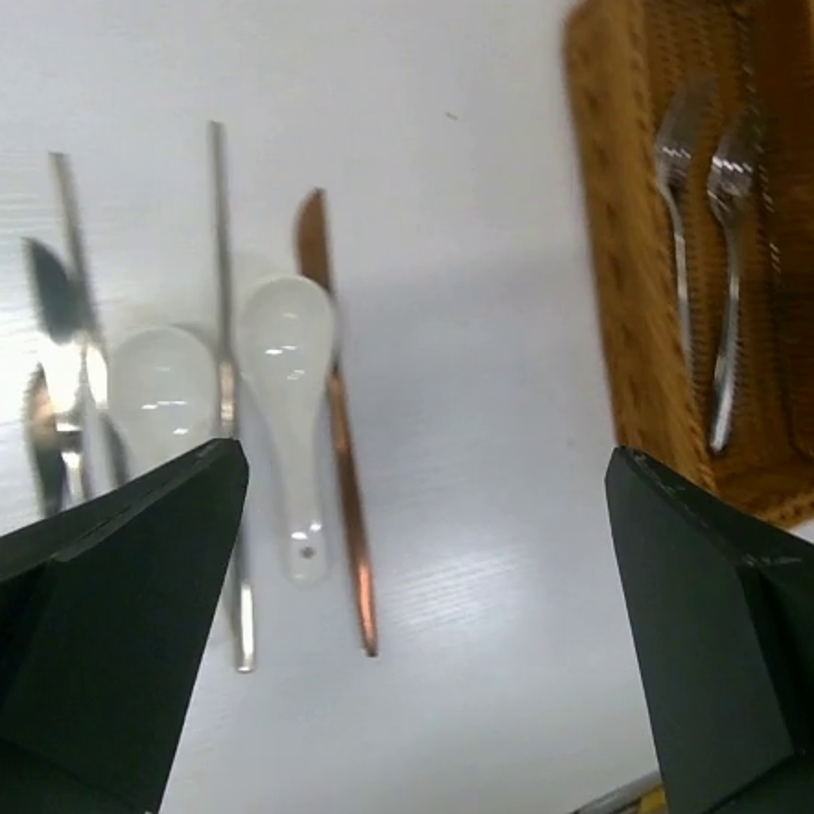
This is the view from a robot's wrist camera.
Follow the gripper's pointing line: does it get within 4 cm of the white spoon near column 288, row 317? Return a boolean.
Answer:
false
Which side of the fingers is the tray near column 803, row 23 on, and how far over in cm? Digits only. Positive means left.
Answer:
-18.2
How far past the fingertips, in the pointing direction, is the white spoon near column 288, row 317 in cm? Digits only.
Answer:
12.4
